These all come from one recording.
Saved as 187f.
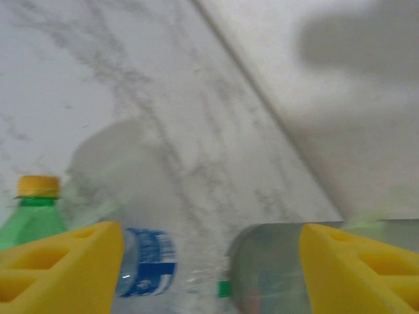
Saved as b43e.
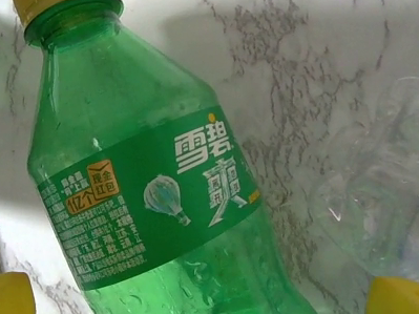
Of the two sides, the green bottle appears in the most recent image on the left.
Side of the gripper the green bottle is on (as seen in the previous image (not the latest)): left
